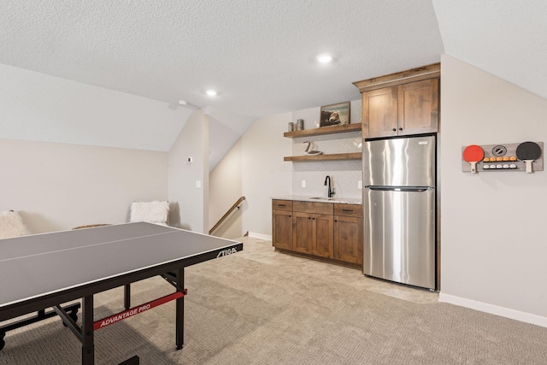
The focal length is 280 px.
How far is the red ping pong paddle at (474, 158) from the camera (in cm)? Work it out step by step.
Edge pixels: (473, 144), (473, 173)
True size ≈ 26.7 cm
Apparent size = 173 - 144 = 29 px
Depth = focal length * true size / apparent size = 280 * 26.7 / 29 = 257.8 cm
